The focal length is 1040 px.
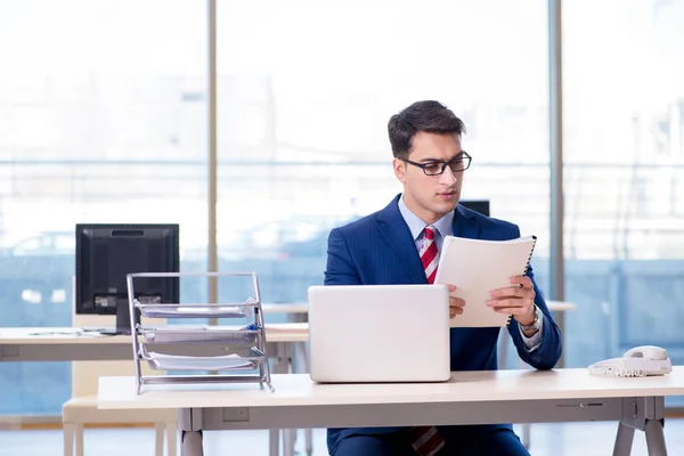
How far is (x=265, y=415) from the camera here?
218 centimetres

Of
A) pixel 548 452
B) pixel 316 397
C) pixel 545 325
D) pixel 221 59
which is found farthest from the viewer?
pixel 221 59

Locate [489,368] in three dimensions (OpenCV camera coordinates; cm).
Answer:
(38, 36, 268)

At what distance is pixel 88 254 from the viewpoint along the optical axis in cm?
403

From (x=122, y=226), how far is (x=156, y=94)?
2.09 meters

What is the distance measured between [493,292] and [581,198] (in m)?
4.09

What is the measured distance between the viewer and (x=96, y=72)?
5.89 m

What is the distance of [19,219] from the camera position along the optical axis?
5.86m

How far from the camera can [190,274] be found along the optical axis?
2.34 meters

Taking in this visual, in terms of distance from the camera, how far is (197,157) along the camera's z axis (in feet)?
19.7

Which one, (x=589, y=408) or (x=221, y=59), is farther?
(x=221, y=59)

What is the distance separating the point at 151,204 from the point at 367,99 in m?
1.41

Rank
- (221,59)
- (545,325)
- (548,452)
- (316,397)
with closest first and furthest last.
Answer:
1. (316,397)
2. (545,325)
3. (548,452)
4. (221,59)

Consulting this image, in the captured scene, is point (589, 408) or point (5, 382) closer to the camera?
point (589, 408)

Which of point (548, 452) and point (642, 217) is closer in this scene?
point (548, 452)

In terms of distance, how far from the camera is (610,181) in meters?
6.24

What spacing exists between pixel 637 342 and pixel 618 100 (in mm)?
1465

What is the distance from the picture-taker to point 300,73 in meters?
6.06

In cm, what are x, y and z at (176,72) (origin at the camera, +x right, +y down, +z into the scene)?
(-96, -90, 597)

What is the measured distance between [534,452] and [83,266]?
239 centimetres

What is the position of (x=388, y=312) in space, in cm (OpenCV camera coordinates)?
(10, 18, 220)

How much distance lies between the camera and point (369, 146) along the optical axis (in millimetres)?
6125

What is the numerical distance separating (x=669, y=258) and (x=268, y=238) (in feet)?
8.03
